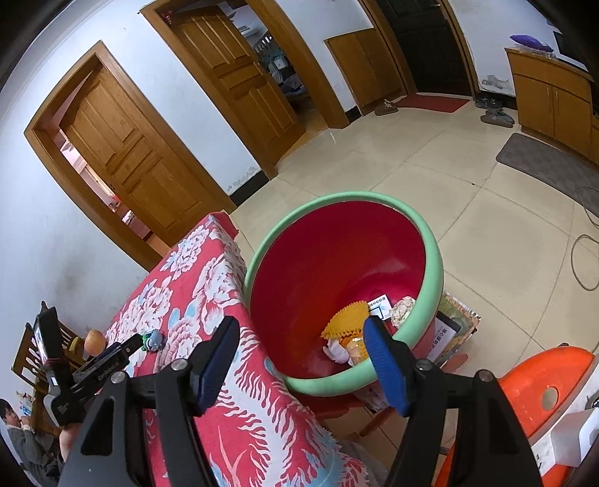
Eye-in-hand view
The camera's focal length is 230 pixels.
Query: Which is more close to camera, the green-rimmed red basin seen at 434,262 or the surface at 288,183?
Result: green-rimmed red basin seen at 434,262
Query: Can you see whether the surface at 301,212 or the surface at 317,295 is farther from the camera?
Result: surface at 317,295
Query: how far away is the surface at 369,444 from the camera in this shot
Use cm.
Result: 47.0
Query: How far into the scene is the surface at 330,423, counting from the camera in cm?
Result: 55.8
